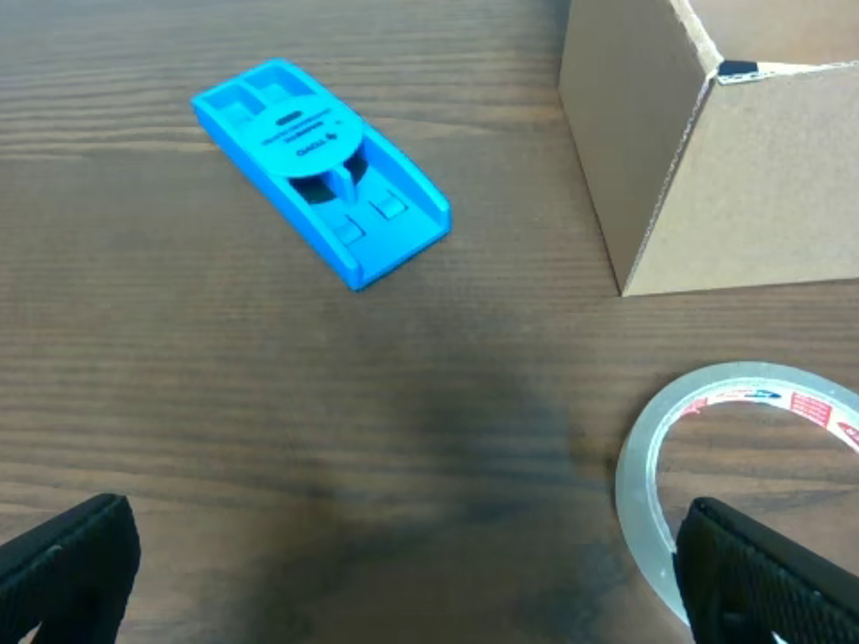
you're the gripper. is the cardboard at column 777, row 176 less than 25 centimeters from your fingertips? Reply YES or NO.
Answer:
YES
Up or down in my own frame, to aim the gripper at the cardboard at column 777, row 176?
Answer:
up
